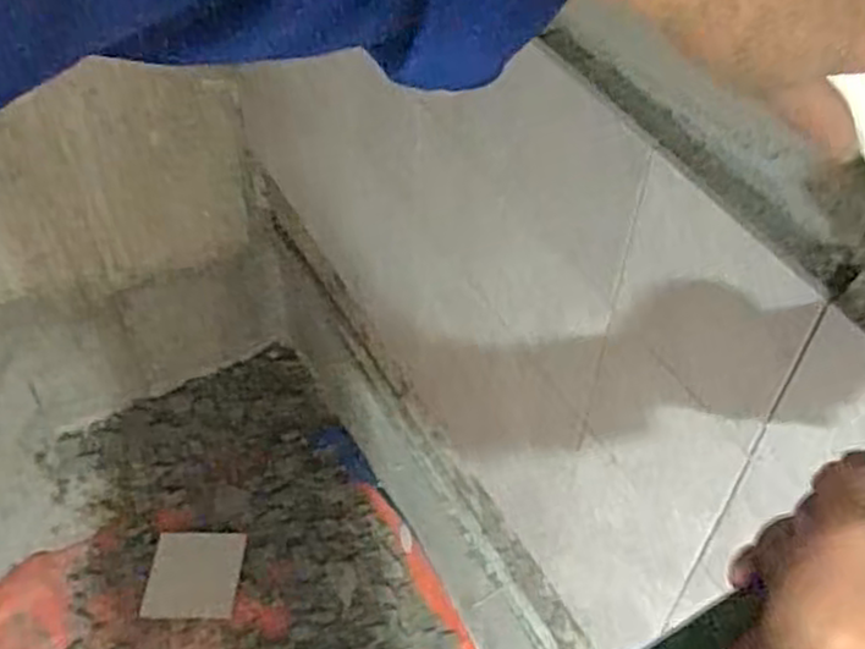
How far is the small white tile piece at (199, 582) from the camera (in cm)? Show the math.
Opposite edges: (147, 577), (240, 577)
Real span ≈ 15.9 cm
Apparent span = 240 - 147 = 93 px
Focal length ≈ 890 px
Depth = focal length × real span / apparent span = 890 × 15.9 / 93 = 152.2 cm
